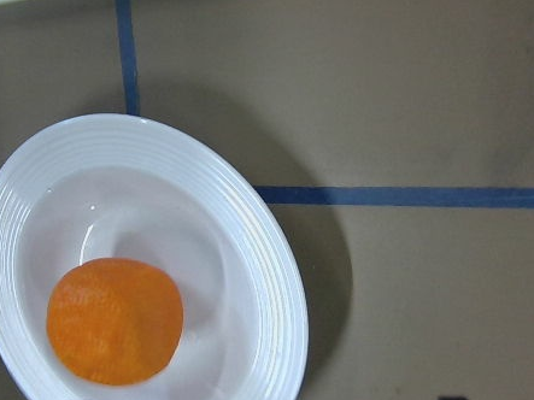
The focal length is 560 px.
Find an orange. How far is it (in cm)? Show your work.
Location: (115, 313)
Endpoints: (47, 321), (182, 321)
Apparent size = 182 - 47 = 135 px
Actual size ≈ 7.6 cm
Depth = focal length · actual size / apparent size = 560 · 7.6 / 135 = 31.5 cm
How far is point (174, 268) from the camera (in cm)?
34.7
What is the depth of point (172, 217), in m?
0.330
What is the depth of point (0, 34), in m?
0.362
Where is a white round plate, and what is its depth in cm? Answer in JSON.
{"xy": [101, 186], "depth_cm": 33.5}
